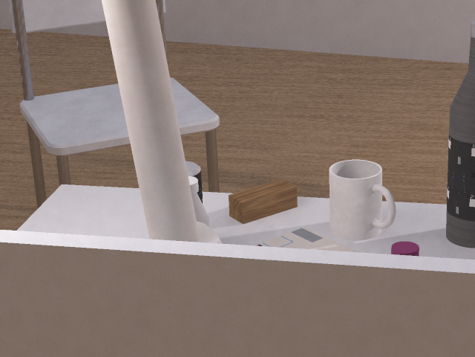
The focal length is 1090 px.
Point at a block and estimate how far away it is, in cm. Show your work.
Pixel: (263, 201)
Endpoints: (229, 211), (296, 191)
Span in pixels = √((296 - 229)² + (211 - 191)²) = 70 px
Physical span ≈ 10.4 cm
Depth = focal length · physical span / span in pixels = 1090 · 10.4 / 70 = 161.9 cm
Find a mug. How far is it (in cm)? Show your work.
Pixel: (358, 200)
Endpoints: (362, 160), (362, 239)
Span in pixels = 239 - 160 = 79 px
Physical span ≈ 11.4 cm
Depth = focal length · physical span / span in pixels = 1090 · 11.4 / 79 = 157.3 cm
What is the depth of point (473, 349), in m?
0.73
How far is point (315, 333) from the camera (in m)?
0.75
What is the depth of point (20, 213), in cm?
338.0
